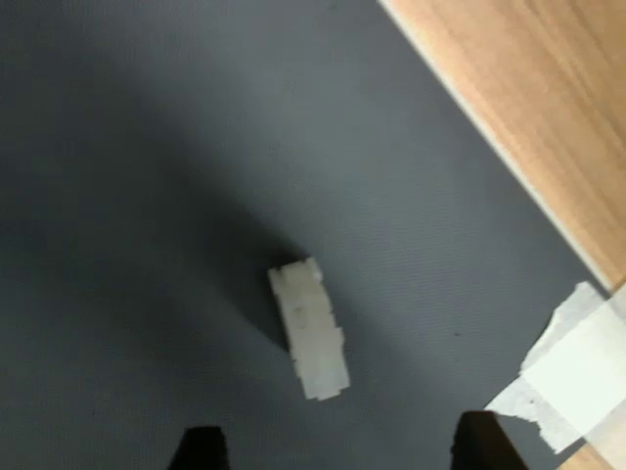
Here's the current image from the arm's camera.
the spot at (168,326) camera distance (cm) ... 15.8
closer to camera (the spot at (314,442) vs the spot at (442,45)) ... spot at (442,45)
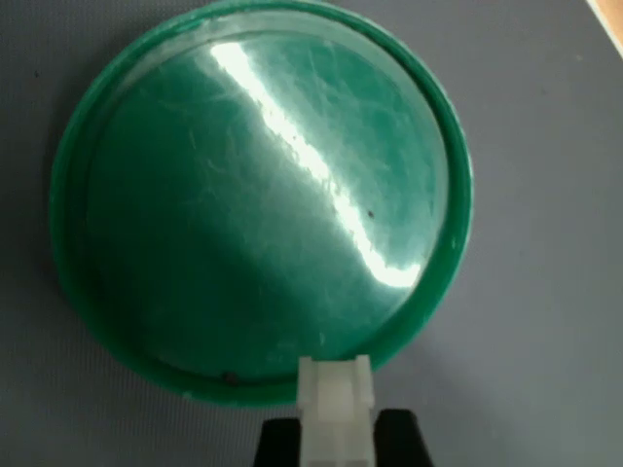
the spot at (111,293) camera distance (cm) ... 14.0
